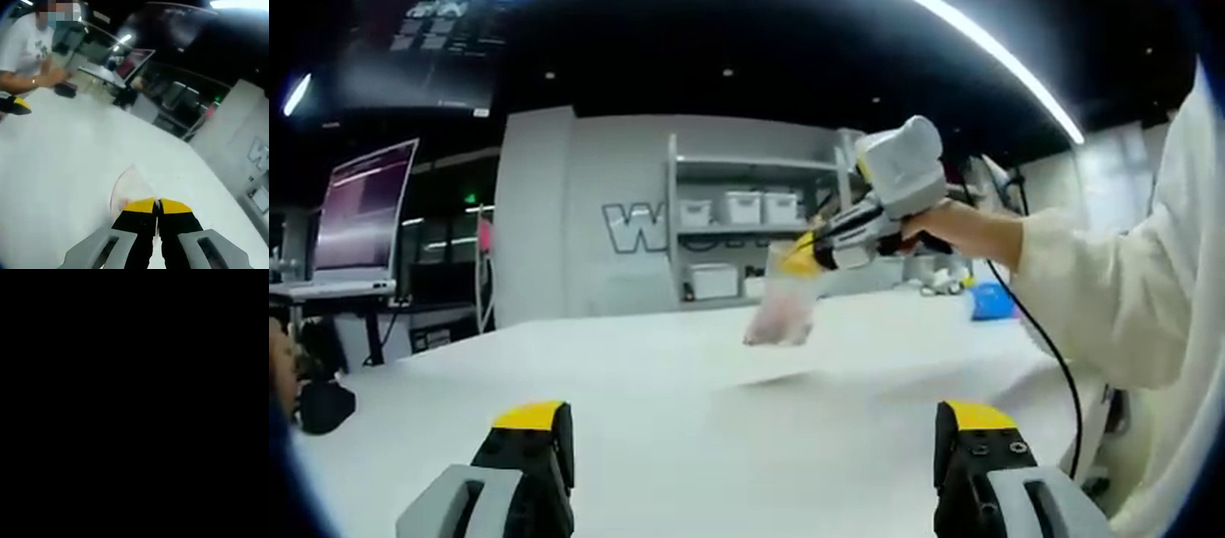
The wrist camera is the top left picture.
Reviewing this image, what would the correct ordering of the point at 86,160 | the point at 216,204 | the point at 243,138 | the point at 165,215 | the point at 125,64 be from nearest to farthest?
the point at 165,215, the point at 86,160, the point at 216,204, the point at 125,64, the point at 243,138

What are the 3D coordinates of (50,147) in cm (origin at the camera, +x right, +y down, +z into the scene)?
(-18.2, 2.5, 22.9)

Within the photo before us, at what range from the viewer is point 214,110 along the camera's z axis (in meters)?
2.33

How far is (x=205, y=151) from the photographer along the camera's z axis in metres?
2.25

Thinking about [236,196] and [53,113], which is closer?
[53,113]

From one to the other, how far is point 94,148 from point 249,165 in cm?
253.7

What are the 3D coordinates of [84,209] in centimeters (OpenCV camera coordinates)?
(-8.7, 12.0, 17.1)

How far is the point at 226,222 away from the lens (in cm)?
31.7

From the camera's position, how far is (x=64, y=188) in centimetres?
18.0

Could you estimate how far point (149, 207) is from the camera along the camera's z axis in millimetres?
83

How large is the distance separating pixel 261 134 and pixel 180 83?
9.015 feet

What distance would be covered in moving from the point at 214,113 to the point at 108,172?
2.73 meters

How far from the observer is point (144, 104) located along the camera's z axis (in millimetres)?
2547

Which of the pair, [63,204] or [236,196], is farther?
[236,196]

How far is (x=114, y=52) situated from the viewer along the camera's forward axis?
3.33 metres

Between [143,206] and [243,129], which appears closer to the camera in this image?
[143,206]

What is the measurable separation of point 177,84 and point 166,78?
1.474 ft

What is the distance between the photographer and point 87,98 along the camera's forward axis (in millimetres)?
561

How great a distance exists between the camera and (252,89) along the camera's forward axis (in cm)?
165.8

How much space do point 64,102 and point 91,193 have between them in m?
0.35

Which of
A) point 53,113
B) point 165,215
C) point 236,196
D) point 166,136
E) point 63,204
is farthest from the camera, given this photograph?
point 236,196

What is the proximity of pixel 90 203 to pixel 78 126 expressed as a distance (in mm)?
234

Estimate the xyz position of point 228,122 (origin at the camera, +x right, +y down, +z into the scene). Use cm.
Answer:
(184.0, -26.8, 200.5)
